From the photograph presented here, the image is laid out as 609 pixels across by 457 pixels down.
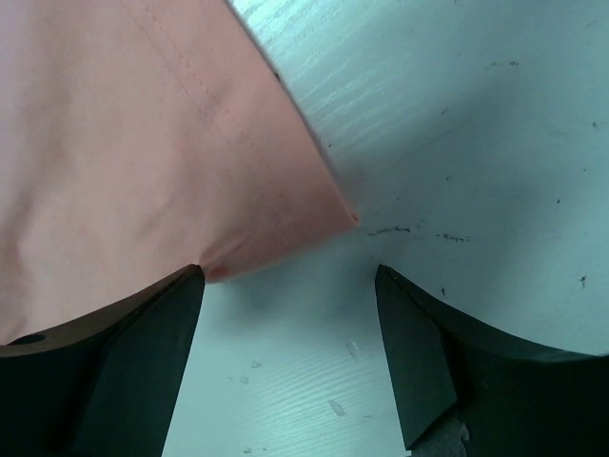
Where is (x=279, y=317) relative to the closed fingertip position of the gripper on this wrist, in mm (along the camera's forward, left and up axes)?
(19, 5, -21)

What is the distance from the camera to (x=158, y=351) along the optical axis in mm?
107

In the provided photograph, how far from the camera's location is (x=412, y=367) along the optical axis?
4.10 inches

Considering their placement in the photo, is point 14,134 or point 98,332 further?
point 14,134

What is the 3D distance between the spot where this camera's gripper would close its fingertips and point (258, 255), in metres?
0.015

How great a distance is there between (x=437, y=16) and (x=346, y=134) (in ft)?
0.134

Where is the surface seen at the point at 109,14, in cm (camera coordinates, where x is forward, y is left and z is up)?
(11.0, 5.8, 6.6)

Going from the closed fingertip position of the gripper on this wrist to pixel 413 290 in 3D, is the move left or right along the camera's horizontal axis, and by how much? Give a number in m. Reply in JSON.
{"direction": "right", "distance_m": 0.040}

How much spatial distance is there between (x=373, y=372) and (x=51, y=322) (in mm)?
165

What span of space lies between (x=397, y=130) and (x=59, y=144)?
12.1 cm

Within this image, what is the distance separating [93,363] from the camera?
74 millimetres

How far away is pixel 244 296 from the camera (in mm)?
165

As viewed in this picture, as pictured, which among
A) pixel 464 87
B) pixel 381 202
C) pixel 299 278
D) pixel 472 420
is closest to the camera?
pixel 472 420

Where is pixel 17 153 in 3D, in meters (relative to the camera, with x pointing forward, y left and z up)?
(0.139, 0.109, 0.030)

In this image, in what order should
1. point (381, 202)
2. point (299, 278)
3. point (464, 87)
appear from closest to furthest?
point (464, 87) < point (381, 202) < point (299, 278)

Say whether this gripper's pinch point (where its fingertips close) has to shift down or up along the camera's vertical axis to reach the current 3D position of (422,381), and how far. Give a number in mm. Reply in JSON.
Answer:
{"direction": "down", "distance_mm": 21}

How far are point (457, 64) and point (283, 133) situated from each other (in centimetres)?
5.6

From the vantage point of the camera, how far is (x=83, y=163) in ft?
0.454

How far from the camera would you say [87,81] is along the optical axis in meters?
0.122

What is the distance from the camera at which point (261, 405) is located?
0.206 m

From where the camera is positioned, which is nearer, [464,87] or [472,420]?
[472,420]

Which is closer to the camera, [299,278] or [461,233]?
[461,233]

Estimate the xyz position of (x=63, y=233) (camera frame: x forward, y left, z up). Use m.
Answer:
(0.157, 0.103, 0.000)

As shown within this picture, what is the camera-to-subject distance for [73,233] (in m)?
0.157

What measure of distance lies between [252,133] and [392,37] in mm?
52

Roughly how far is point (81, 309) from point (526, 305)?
0.202 metres

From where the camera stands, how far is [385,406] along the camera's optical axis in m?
0.194
